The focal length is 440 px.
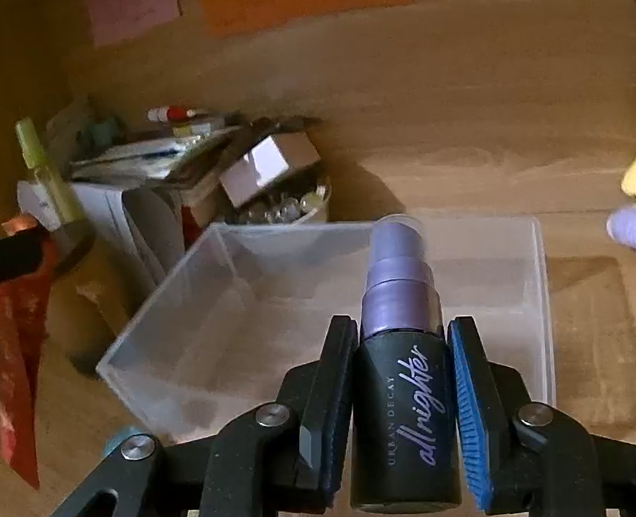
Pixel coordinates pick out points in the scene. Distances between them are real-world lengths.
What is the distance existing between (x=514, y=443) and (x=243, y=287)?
336 millimetres

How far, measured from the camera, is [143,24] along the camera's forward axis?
1.387ft

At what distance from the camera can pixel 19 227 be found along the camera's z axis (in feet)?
0.597

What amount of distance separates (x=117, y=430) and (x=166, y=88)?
1.175ft

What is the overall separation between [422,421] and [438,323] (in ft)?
0.102

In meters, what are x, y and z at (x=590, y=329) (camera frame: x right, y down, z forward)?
(0.187, 0.054, 0.266)

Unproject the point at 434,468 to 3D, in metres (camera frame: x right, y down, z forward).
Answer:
(0.023, 0.045, 0.084)

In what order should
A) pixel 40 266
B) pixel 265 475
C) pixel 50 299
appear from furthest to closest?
pixel 50 299
pixel 40 266
pixel 265 475

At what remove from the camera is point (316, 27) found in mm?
364

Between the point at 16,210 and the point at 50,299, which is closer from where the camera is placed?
the point at 50,299

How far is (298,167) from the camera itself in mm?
392

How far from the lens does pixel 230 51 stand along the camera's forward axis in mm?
408

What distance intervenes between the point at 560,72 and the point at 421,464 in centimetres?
34.7

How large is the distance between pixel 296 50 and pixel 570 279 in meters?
0.317

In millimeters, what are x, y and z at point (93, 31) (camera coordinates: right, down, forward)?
(-293, -267, 449)

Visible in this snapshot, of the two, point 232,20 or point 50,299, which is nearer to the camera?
point 50,299

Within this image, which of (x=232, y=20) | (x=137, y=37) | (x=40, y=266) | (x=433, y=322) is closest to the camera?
(x=433, y=322)

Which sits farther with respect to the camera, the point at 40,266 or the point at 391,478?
the point at 40,266

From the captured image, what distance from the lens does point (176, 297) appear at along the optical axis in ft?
1.056

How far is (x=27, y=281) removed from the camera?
6.94 inches

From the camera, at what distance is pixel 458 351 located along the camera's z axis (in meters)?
0.102

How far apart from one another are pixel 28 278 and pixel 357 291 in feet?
0.807

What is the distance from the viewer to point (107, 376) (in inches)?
10.00
